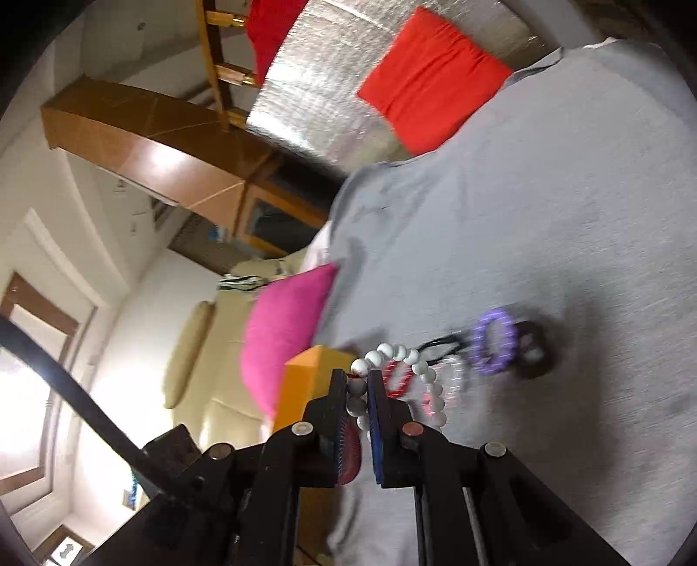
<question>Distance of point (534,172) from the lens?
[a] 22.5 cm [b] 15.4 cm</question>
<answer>[a] 22.5 cm</answer>
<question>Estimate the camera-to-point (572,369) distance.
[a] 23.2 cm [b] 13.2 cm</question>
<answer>[b] 13.2 cm</answer>
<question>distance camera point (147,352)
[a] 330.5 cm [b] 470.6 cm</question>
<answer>[a] 330.5 cm</answer>
